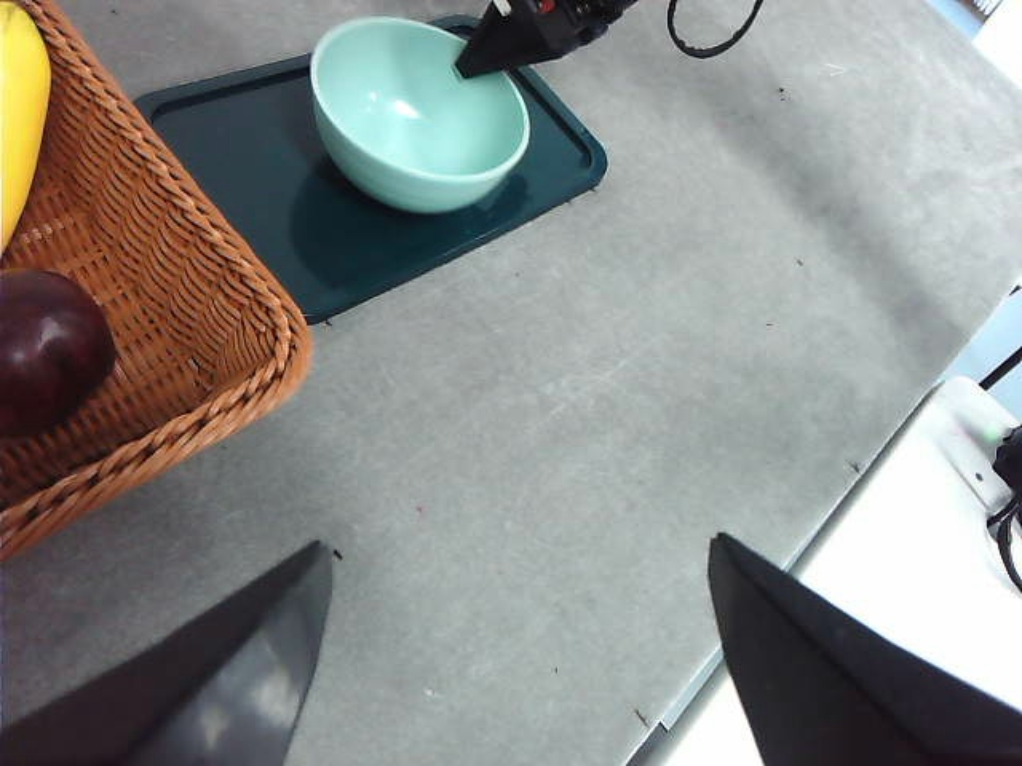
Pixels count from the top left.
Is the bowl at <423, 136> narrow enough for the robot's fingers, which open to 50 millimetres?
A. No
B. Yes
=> A
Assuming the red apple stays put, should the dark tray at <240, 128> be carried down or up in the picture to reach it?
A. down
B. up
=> A
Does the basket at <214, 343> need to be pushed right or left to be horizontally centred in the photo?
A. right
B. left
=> A
